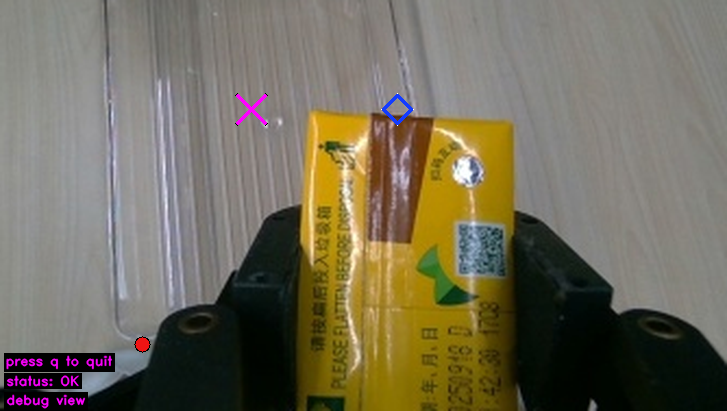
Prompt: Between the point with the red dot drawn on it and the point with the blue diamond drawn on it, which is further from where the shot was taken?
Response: the point with the blue diamond drawn on it

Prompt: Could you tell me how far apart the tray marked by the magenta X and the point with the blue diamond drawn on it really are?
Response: 100 mm

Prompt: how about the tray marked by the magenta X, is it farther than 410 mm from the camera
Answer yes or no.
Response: no

